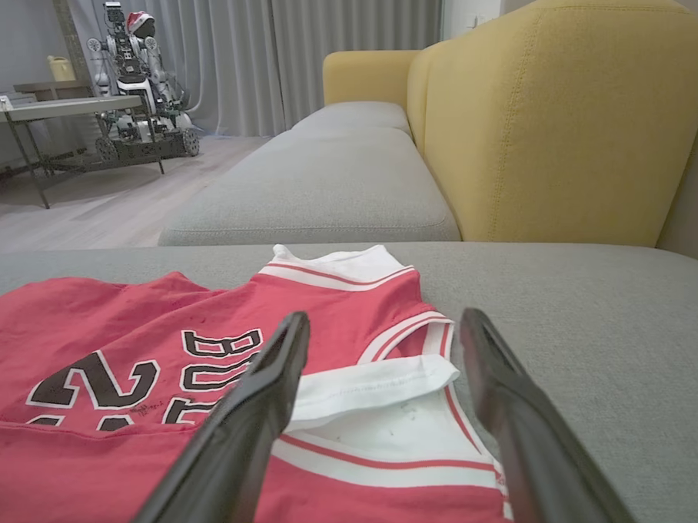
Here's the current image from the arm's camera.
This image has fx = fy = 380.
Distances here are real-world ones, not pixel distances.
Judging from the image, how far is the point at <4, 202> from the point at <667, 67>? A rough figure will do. Approx. 285 cm.
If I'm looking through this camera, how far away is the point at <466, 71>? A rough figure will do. Approx. 76 cm.
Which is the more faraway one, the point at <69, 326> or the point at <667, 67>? The point at <667, 67>.
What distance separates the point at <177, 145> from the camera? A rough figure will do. Approx. 300 cm.
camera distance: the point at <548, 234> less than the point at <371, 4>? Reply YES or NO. YES.
